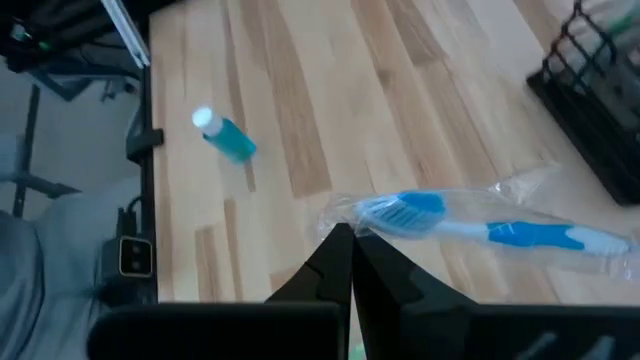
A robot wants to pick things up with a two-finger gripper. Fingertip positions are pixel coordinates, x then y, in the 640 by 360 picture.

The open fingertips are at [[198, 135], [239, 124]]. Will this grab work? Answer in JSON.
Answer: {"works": true}

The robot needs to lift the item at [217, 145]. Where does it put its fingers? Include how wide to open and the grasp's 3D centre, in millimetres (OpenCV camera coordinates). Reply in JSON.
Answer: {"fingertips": [[198, 145], [239, 117]], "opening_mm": 54, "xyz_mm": [-111, -55, 356]}

